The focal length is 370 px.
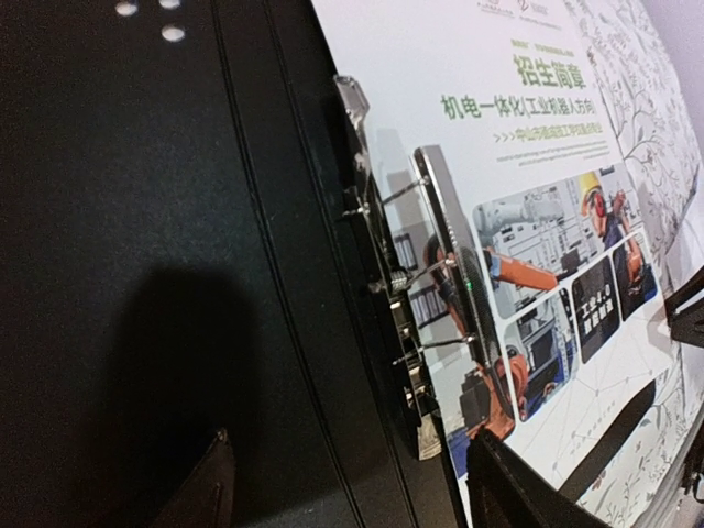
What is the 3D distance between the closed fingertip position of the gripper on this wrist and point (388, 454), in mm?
30

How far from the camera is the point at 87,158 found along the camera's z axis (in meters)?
0.086

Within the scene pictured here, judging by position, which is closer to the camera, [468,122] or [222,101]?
[222,101]

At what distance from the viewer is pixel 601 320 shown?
178 mm

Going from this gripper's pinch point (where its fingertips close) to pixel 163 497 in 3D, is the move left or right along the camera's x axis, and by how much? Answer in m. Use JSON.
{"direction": "left", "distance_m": 0.037}

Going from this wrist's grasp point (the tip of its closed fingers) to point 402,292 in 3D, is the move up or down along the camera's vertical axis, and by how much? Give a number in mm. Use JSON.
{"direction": "up", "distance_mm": 42}

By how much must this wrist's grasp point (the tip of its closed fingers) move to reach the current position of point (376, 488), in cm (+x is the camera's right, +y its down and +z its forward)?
(0.9, 2.7, 2.0)

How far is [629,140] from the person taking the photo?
0.230 metres

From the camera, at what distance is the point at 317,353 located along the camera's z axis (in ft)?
0.358

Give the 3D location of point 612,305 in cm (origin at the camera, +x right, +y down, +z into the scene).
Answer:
(15.7, 2.8, 18.5)

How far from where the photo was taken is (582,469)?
167mm

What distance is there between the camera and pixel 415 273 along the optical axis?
0.406ft

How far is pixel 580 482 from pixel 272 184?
0.230 metres

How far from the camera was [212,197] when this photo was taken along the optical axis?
3.96 inches

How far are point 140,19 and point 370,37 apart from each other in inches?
3.36

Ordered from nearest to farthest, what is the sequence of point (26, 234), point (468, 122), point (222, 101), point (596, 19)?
point (26, 234) → point (222, 101) → point (468, 122) → point (596, 19)

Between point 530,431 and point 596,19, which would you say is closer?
point 530,431

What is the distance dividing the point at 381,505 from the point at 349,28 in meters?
0.177

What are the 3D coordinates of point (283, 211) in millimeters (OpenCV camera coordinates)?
(-19, -14, 109)

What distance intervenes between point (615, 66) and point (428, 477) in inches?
13.66

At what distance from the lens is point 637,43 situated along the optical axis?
0.976ft

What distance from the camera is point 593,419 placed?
0.561 ft

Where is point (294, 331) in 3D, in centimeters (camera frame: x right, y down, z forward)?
(-1.6, 2.1, 10.7)

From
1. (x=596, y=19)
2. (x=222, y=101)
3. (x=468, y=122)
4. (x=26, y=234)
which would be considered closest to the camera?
(x=26, y=234)

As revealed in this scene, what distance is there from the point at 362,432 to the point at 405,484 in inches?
1.18

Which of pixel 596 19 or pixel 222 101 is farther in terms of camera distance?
pixel 596 19

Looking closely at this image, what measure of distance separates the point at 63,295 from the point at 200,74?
0.077 metres
